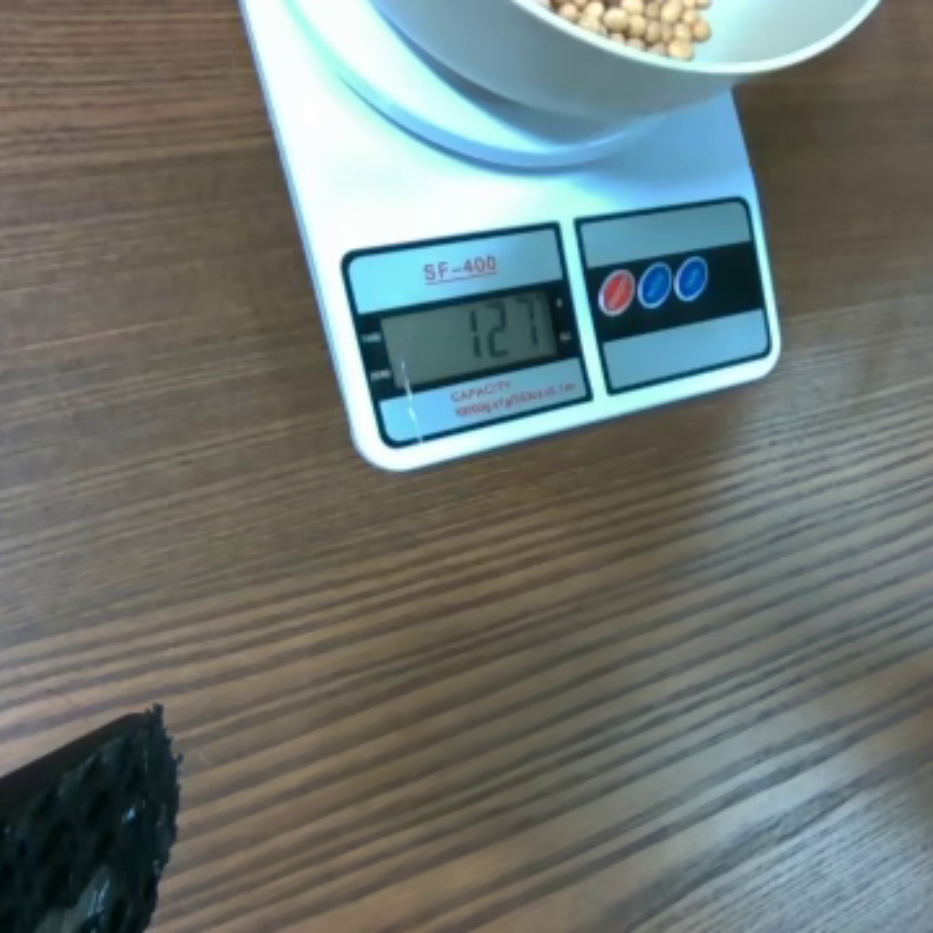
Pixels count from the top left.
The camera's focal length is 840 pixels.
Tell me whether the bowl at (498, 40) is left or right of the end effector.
Left
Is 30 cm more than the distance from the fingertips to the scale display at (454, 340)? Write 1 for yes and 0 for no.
1
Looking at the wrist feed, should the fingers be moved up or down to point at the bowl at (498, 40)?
Up
